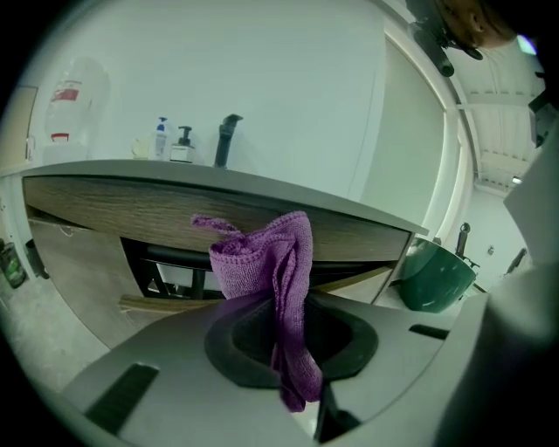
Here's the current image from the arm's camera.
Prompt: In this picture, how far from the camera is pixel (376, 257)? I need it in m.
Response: 0.160 m.

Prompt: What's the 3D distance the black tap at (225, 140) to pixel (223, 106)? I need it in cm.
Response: 18.8 cm.

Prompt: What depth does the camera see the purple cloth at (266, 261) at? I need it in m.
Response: 0.095 m.

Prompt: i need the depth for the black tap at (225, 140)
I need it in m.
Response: 0.383 m.

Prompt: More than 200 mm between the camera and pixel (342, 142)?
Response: Yes.

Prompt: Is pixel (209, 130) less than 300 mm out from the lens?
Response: No.

